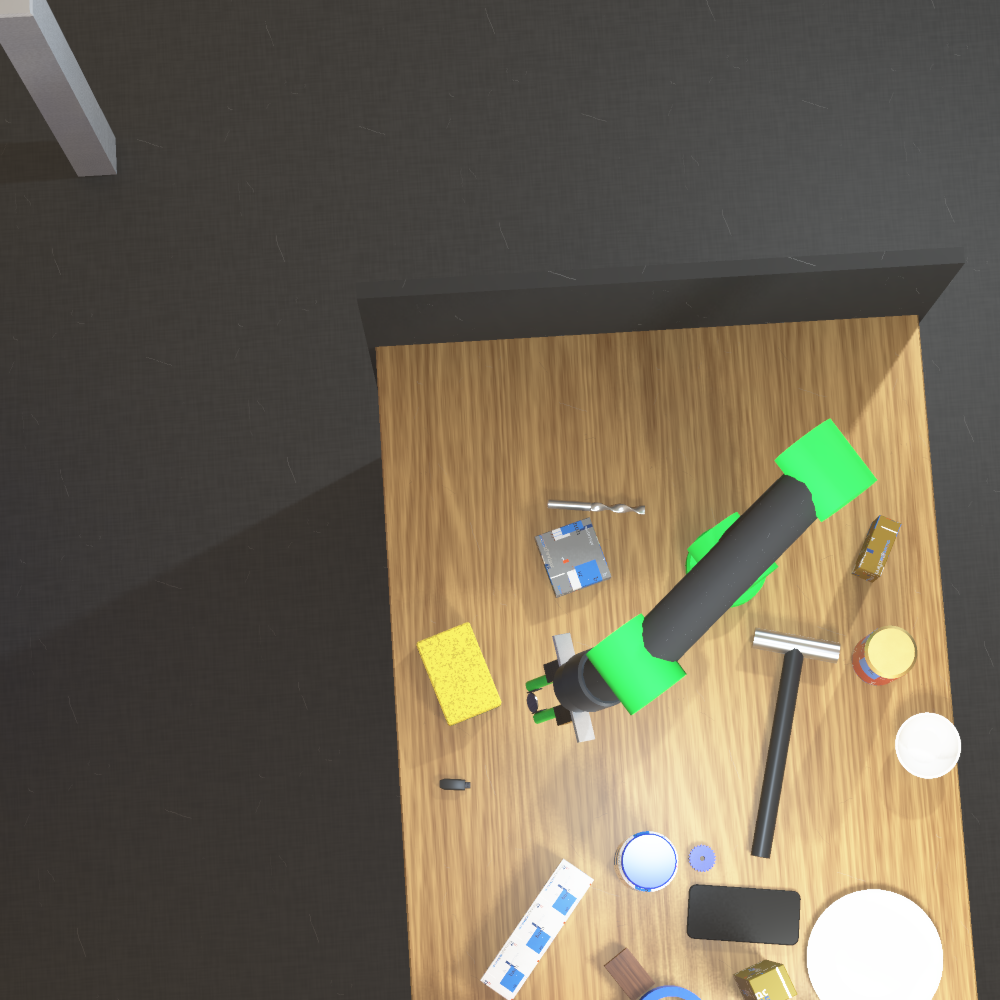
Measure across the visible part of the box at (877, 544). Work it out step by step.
Physical size: about 8.4 cm
Endpoints: (864, 579), (888, 518)
Size in the image = sqrt((888 - 864)^2 + (579 - 518)^2) = 66 px
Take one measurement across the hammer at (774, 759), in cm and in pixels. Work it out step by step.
Physical size: about 28.6 cm
Endpoints: (757, 856), (797, 635)
Size in the image = sqrt((797 - 757)^2 + (856 - 635)^2) = 225 px
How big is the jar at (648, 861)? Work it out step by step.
Physical size: about 7.8 cm
Endpoints: (614, 861), (677, 861)
Size in the image = 677 - 614 = 63 px
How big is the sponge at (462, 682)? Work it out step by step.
Physical size: about 11.4 cm
Endpoints: (442, 632), (475, 715)
Size in the image = sqrt((475 - 442)^2 + (715 - 632)^2) = 89 px
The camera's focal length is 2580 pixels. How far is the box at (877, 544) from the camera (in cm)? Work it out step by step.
Distance from the camera = focal length * physical size / size in the image = 2580 * 8.4 / 66 = 328.4 cm
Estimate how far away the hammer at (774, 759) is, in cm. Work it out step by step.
Distance from the camera = focal length * physical size / size in the image = 2580 * 28.6 / 225 = 327.9 cm
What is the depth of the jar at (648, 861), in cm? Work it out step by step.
Distance from the camera = focal length * physical size / size in the image = 2580 * 7.8 / 63 = 319.4 cm
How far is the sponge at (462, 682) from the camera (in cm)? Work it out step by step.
Distance from the camera = focal length * physical size / size in the image = 2580 * 11.4 / 89 = 330.5 cm
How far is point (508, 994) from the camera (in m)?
3.216
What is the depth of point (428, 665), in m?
3.278
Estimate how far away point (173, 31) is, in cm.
439.8
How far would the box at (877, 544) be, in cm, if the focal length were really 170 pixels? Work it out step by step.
Distance from the camera = focal length * physical size / size in the image = 170 * 8.4 / 66 = 21.6 cm
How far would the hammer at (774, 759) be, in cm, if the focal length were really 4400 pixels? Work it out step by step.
Distance from the camera = focal length * physical size / size in the image = 4400 * 28.6 / 225 = 559.3 cm
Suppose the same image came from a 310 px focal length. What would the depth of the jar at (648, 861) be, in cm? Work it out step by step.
Distance from the camera = focal length * physical size / size in the image = 310 * 7.8 / 63 = 38.4 cm
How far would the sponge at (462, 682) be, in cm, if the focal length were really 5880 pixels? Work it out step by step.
Distance from the camera = focal length * physical size / size in the image = 5880 * 11.4 / 89 = 753.2 cm
